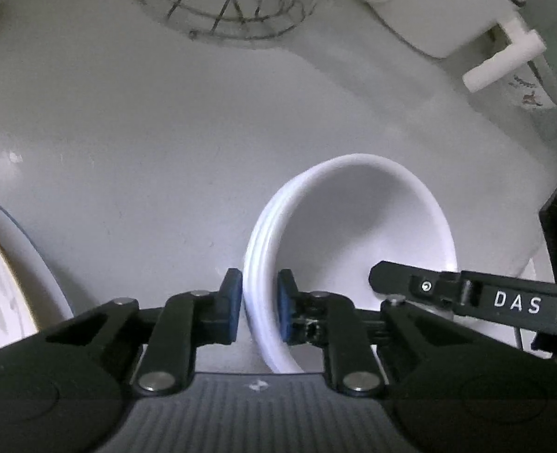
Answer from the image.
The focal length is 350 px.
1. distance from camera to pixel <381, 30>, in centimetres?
Roughly 31.2 centimetres
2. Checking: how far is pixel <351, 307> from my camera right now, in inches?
Roughly 3.8 inches
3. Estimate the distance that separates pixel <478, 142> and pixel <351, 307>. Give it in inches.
Roughly 13.5 inches
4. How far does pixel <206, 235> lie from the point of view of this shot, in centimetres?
Roughly 19.4 centimetres
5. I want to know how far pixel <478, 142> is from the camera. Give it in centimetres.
Roughly 34.3 centimetres
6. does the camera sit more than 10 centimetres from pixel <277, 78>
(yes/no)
Yes
